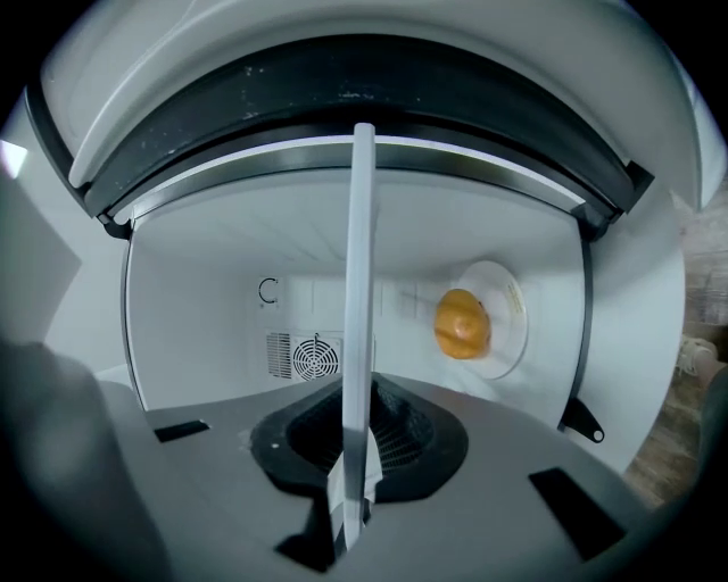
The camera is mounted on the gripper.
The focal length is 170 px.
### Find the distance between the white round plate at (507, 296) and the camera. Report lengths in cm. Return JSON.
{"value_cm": 15.8}

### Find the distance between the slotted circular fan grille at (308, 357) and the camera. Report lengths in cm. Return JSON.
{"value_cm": 28.9}

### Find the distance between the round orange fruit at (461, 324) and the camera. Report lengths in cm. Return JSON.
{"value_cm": 18.6}

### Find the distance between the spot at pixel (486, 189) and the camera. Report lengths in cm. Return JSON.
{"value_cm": 8.3}

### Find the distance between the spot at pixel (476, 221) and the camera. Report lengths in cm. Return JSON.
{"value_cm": 11.5}

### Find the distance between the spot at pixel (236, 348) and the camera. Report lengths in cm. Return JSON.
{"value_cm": 25.5}

